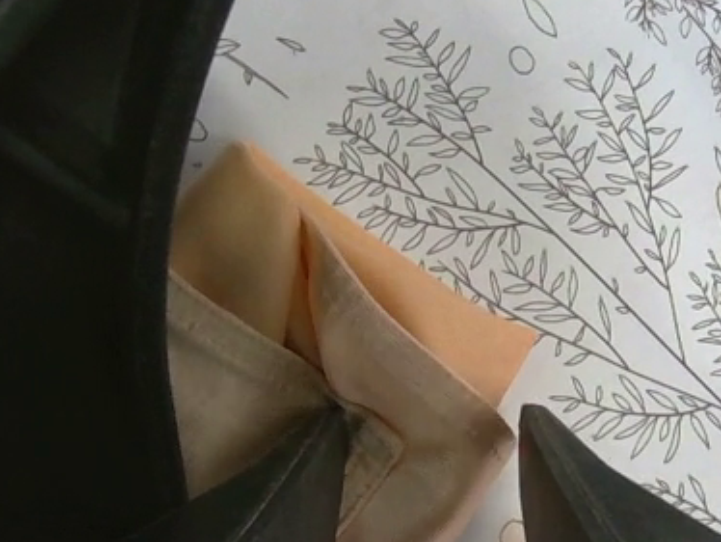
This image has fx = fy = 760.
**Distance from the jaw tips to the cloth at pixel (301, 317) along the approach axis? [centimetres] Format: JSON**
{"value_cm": 1.4}

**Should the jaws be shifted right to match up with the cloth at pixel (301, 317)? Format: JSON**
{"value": false}

